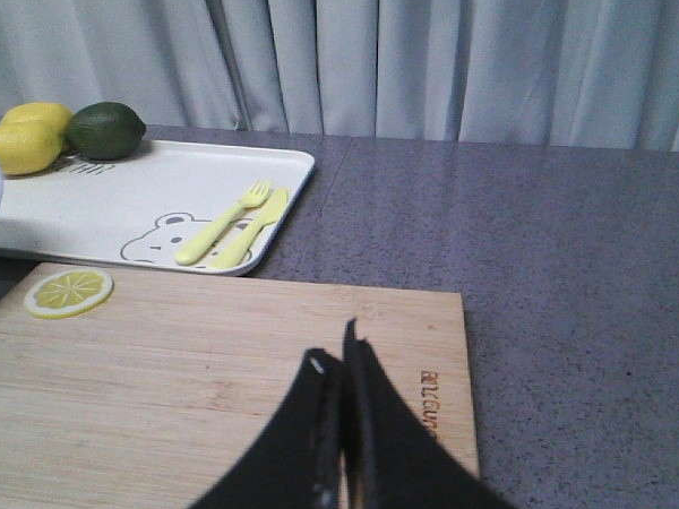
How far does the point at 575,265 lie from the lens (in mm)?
478

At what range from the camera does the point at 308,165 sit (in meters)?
0.64

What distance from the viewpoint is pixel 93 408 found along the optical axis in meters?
0.32

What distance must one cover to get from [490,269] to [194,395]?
26.4cm

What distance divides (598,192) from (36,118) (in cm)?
63.0

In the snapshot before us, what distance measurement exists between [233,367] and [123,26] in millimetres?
568

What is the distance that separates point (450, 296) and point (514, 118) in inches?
15.71

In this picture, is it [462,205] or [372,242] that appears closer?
[372,242]

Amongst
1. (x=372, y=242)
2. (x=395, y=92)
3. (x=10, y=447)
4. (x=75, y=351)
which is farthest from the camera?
(x=395, y=92)

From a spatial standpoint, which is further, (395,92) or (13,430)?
(395,92)

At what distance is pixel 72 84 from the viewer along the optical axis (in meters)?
0.78

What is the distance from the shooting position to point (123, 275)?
430 mm

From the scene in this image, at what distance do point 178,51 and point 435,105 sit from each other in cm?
34.9

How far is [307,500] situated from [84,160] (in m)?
0.69

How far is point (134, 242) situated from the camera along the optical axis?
499mm

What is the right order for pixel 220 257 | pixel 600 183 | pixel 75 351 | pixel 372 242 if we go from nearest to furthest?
pixel 75 351 < pixel 220 257 < pixel 372 242 < pixel 600 183

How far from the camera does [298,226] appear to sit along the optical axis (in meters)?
0.54

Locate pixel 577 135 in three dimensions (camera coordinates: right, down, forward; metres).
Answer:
(0.299, -0.150, 0.706)

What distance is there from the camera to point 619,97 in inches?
26.53

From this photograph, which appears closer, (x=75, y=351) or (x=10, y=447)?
(x=10, y=447)

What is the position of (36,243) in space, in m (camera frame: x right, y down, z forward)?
(-0.270, -0.010, 0.496)

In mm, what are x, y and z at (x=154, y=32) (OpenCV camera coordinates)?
(-242, -291, 720)

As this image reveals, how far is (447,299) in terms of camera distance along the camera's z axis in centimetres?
40.5
